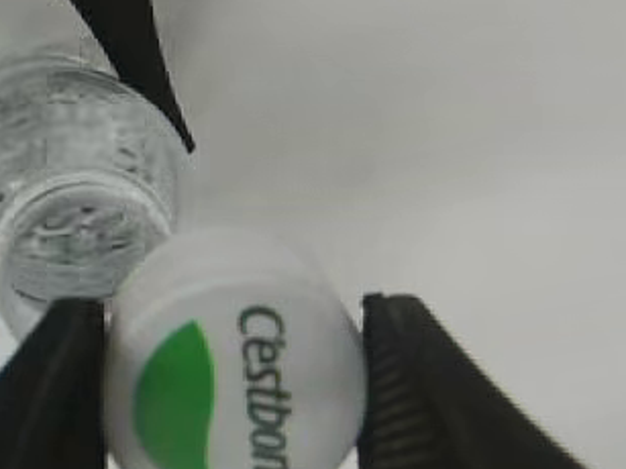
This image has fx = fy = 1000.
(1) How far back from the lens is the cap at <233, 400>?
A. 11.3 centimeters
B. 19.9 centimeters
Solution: A
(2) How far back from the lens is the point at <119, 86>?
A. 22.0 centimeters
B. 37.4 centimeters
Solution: A
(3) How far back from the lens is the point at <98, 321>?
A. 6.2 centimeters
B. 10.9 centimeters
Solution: B
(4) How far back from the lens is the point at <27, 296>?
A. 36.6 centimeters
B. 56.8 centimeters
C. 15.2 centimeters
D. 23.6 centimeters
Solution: C
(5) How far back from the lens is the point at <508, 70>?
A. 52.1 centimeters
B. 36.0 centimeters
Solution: B
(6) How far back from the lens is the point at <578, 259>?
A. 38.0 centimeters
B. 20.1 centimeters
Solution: A
